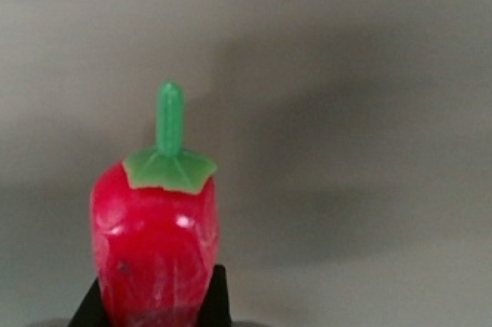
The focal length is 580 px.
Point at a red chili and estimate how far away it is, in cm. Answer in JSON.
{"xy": [153, 201], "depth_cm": 12.4}
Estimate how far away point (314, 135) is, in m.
0.17
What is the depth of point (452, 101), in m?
0.17
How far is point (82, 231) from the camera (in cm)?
18.3
